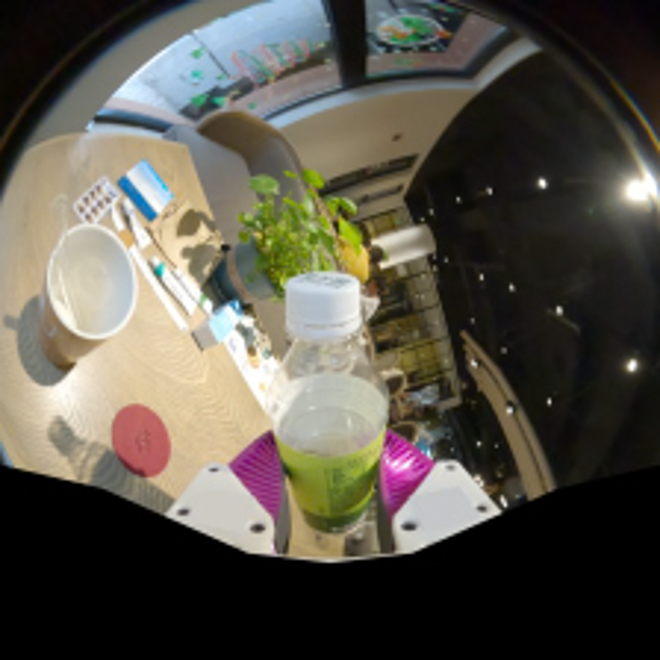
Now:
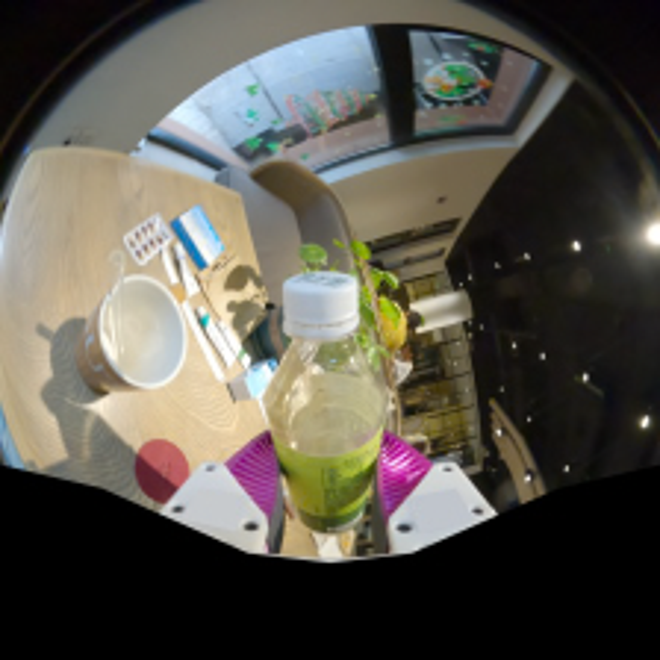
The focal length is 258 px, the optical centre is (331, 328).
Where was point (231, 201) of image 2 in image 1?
[178, 153]
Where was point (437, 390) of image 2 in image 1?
[407, 324]
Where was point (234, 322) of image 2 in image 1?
[190, 268]
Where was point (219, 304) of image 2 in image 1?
[173, 252]
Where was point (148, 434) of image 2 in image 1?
[119, 402]
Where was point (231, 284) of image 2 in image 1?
[183, 229]
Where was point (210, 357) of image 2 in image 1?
[170, 308]
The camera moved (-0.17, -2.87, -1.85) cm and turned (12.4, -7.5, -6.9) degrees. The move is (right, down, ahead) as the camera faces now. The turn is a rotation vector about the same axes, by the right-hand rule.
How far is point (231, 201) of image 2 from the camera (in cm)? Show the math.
Same point in image 1: (178, 153)
Lens distortion: too large to triangulate
Depth ~ 53.7 cm
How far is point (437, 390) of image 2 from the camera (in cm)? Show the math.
Same point in image 1: (407, 324)
Lens distortion: too large to triangulate
Depth ~ 584.7 cm
